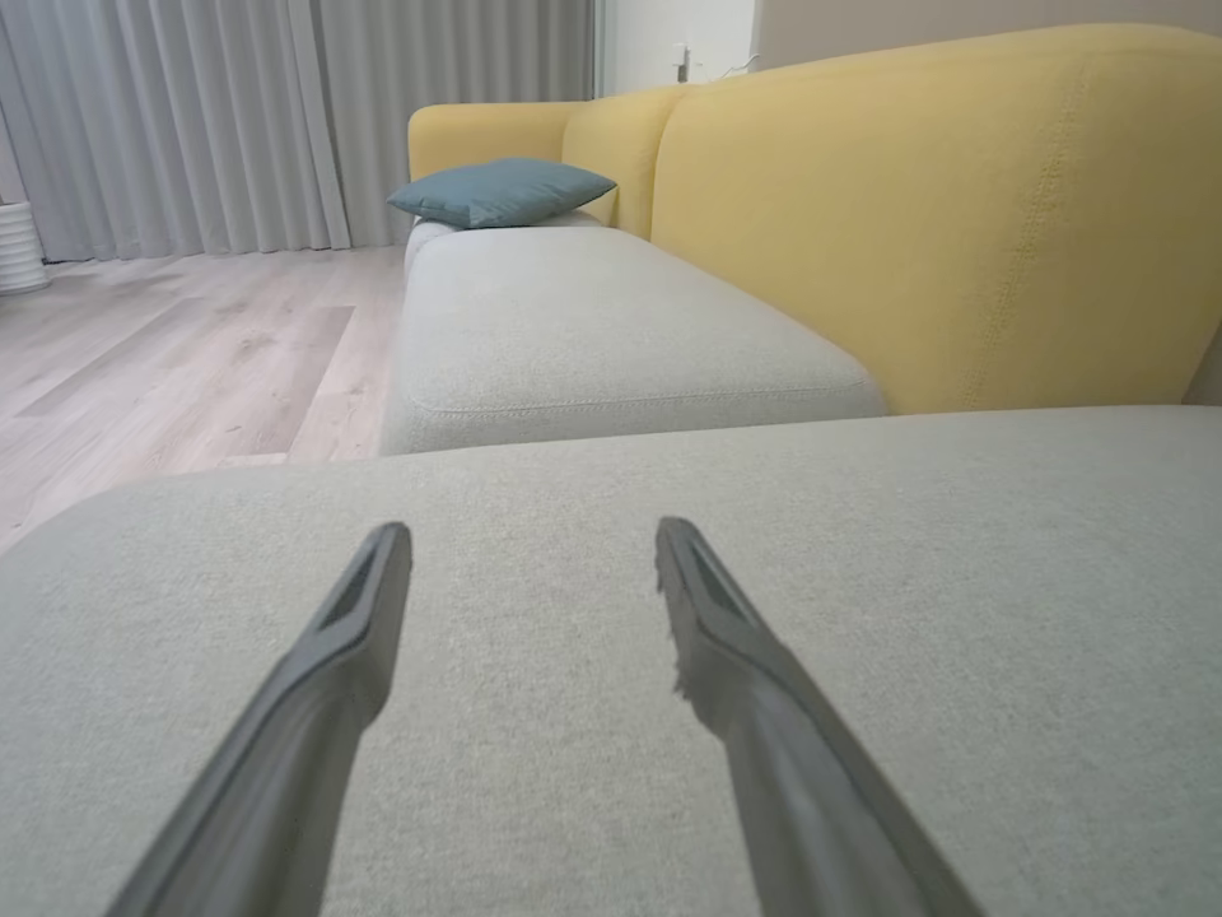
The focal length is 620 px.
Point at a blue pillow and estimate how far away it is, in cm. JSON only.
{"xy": [509, 192], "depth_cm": 161.2}
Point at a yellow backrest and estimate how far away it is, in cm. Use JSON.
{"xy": [984, 199], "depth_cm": 59.3}
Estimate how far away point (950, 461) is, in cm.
41.2
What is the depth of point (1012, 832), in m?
0.199
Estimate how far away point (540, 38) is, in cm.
318.4
